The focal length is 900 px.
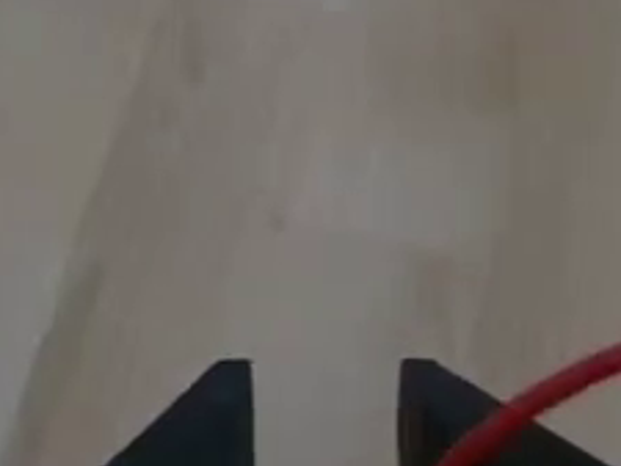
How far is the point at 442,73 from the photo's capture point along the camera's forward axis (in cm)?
21.2

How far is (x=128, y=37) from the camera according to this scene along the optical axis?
0.695 ft

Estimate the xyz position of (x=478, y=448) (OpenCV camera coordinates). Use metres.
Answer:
(0.015, 0.019, 0.081)

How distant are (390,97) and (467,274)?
0.046 meters

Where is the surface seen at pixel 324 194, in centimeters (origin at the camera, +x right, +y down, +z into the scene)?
(0.2, -0.8, 19.7)

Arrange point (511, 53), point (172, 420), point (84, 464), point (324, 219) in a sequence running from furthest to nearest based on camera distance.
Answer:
point (511, 53) > point (324, 219) > point (84, 464) > point (172, 420)

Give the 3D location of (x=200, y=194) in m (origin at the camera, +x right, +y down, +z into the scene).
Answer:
(-0.025, -0.008, 0.196)

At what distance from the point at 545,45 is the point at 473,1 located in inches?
0.80

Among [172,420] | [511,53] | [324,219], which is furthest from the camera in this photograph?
[511,53]

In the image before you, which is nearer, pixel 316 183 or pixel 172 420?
pixel 172 420

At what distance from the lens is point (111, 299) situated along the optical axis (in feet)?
0.606

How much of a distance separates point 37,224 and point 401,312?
0.263 feet

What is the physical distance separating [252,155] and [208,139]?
1.1 centimetres

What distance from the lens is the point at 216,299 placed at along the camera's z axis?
0.611 ft

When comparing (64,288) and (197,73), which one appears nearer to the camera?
(64,288)

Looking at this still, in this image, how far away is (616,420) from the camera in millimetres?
180

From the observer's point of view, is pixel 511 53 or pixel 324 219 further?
pixel 511 53

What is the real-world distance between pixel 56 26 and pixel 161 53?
0.027m

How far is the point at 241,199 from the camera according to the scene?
19.6 cm

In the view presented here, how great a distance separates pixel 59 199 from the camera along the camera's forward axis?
19.3 centimetres

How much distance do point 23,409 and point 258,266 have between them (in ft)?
0.184

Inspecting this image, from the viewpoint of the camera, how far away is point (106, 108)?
0.668 feet

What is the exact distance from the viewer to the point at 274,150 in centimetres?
20.1
